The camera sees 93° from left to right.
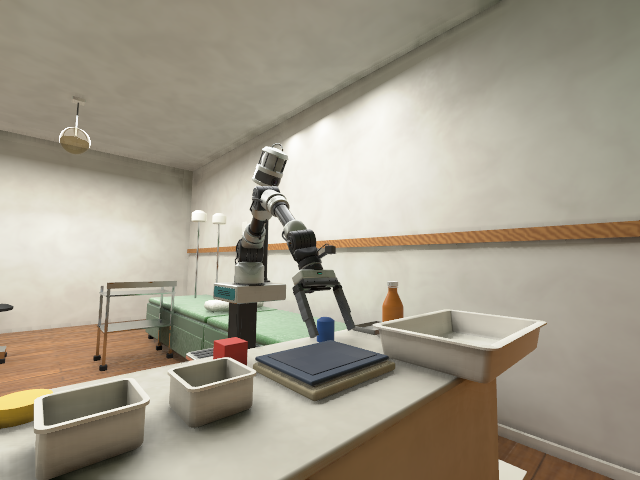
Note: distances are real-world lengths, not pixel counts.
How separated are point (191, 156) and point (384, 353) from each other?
552.6cm

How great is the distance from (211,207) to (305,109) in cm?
270.9

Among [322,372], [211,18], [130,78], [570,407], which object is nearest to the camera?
[322,372]

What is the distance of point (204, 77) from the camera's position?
3.05m

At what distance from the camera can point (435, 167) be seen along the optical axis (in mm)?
2385

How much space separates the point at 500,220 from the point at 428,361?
1.77 meters

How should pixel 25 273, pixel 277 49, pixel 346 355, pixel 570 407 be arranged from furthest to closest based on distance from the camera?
pixel 25 273 > pixel 277 49 > pixel 570 407 > pixel 346 355

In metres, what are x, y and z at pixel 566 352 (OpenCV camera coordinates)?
(1.407, 0.642, 1.734)

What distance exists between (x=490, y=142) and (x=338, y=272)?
1.71 meters

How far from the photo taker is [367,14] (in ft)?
7.37

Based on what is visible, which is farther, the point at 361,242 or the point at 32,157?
the point at 32,157

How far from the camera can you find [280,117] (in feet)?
12.66

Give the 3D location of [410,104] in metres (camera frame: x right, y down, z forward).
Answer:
(0.771, -1.154, 2.587)

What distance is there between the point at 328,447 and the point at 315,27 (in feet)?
9.13

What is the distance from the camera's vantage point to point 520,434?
5.992 feet

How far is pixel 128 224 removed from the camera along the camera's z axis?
5.41 m

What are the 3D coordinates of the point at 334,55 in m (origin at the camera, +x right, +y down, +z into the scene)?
(0.129, -1.636, 2.695)

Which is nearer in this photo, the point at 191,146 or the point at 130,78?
the point at 130,78

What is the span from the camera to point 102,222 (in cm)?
514.9

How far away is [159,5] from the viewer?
219.8 cm

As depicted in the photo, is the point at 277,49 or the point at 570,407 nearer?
the point at 570,407

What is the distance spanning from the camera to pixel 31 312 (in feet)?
14.79

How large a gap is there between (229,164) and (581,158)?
4.51 meters
